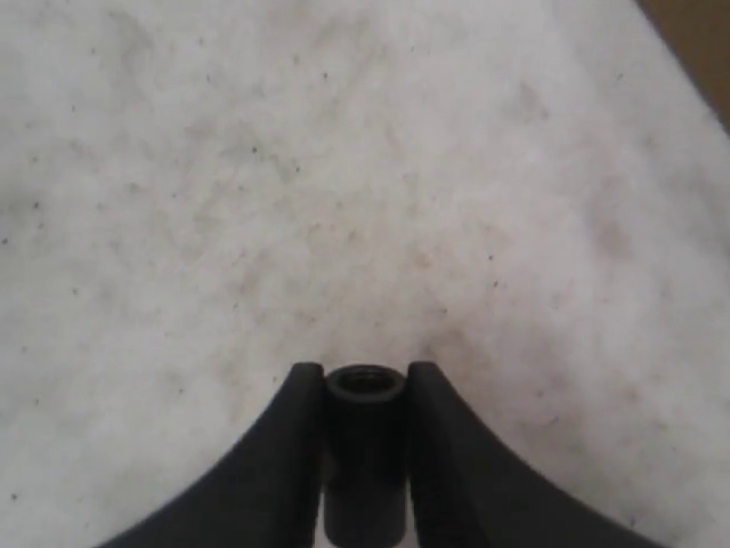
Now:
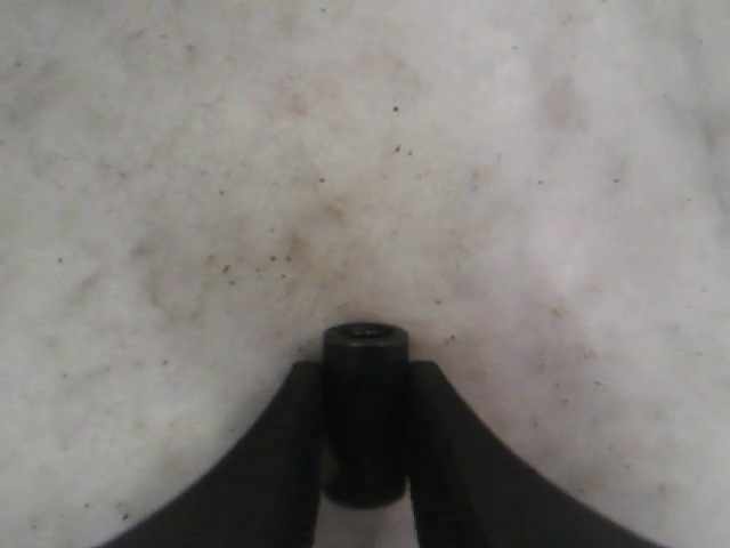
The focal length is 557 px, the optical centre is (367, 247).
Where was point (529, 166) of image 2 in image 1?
[594, 290]
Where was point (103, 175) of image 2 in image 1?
[299, 321]
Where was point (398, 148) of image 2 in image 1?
[495, 286]
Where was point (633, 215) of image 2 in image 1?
[680, 321]
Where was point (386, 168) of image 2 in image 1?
[488, 300]
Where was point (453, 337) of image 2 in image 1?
[551, 424]
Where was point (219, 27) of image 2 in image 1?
[369, 217]
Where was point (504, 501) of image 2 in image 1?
on the gripper
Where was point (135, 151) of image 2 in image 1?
[319, 303]
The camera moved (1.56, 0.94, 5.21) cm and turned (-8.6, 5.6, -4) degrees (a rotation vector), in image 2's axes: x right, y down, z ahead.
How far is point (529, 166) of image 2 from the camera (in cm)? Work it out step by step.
Match in image 1: (594, 290)
Lens distortion: small
Without the rotation = (594, 290) rotated by (8.6, -5.6, 4) degrees = (532, 220)
Parallax in y = 220 - 166 = 54 px
Pixels from centre = 220 - 247 = -27 px
Depth = (focal length · move down - pixels from centre · move ahead) / parallax = (557 · 0.94 - (-27) · 5.21) / 54 = (523.58 - (-140.67)) / 54 = 664.25 / 54 = 12.3 cm
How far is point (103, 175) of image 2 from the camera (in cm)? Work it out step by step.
Match in image 1: (299, 321)
Lens distortion: small
Without the rotation = (299, 321) rotated by (8.6, -5.6, 4) degrees = (241, 231)
Parallax in x = 241 - 103 = 138 px
Pixels from centre = 241 - 367 = -126 px
Depth = (focal length · move right - pixels from centre · move ahead) / parallax = (557 · 1.56 - (-126) · 5.21) / 138 = (868.92 - (-656.46)) / 138 = 1525.38 / 138 = 11.1 cm
